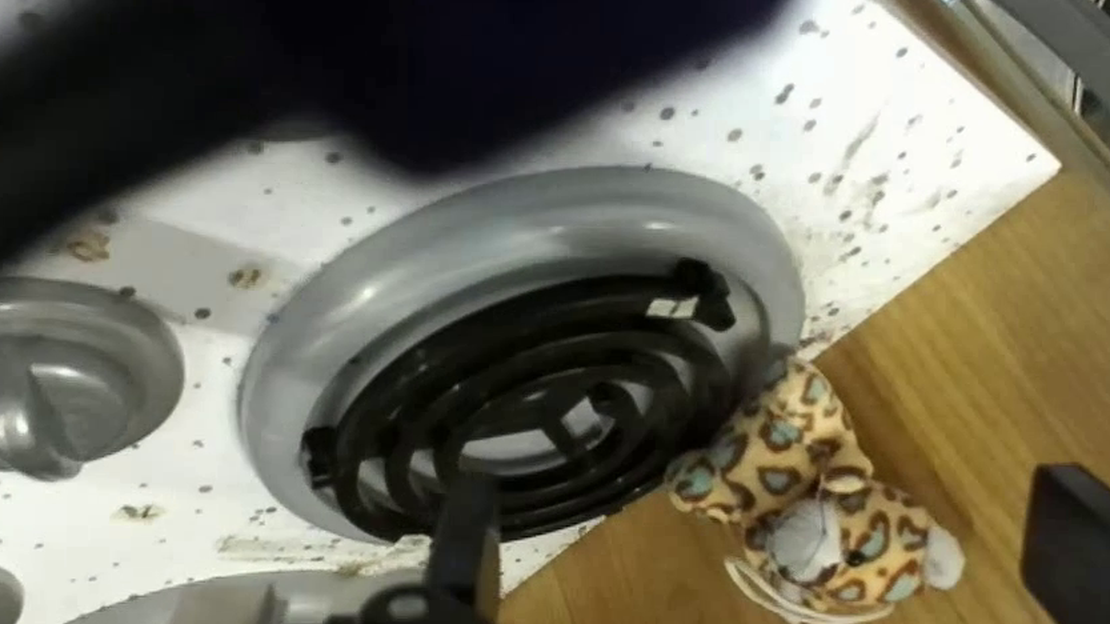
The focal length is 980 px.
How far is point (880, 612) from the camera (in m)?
0.23
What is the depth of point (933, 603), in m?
0.22
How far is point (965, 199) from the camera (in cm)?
22.0
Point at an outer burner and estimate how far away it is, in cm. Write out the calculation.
Position in the image: (531, 342)
Edges: (248, 451), (793, 263)
Size in the image = sqrt((793 - 248)^2 + (451 - 263)^2) = 577 px
Physical size: about 11.8 cm
Distance from the camera = focal length * physical size / size in the image = 980 * 11.8 / 577 = 20.0 cm
